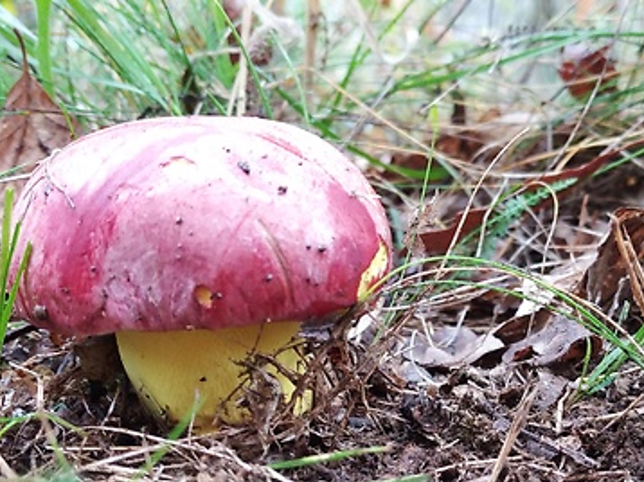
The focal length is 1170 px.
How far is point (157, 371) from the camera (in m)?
0.30
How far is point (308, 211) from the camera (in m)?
0.28
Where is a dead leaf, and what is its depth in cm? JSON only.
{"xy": [483, 214], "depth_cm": 42.3}
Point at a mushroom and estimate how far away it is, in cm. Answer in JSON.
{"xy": [196, 254], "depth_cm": 26.5}
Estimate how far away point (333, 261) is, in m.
0.28
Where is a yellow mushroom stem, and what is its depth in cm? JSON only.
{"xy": [213, 371], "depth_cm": 30.3}
